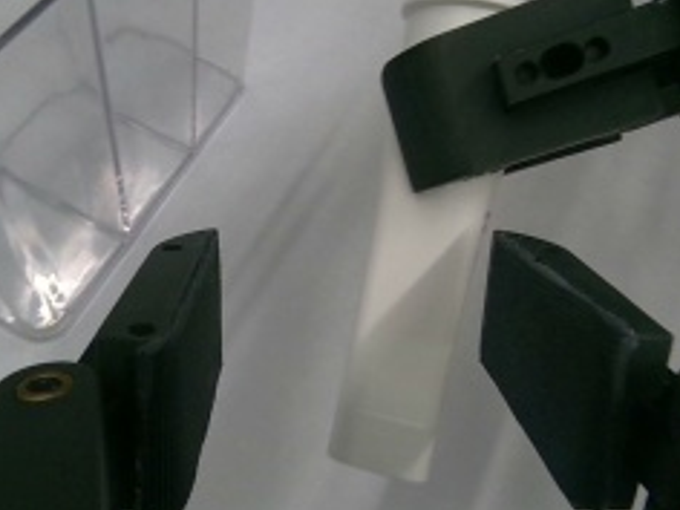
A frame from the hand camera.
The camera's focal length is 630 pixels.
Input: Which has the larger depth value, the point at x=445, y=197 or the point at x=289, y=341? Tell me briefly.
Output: It would be the point at x=289, y=341.
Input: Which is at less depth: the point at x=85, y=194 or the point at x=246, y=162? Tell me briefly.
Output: Going with the point at x=85, y=194.
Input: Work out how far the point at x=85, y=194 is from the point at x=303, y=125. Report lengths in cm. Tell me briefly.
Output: Straight line: 10.4 cm.
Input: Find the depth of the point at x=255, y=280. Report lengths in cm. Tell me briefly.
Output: Around 20.7 cm.
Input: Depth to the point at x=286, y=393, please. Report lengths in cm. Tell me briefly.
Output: 19.0 cm.
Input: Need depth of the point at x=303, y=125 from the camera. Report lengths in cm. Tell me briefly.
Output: That's 24.4 cm.
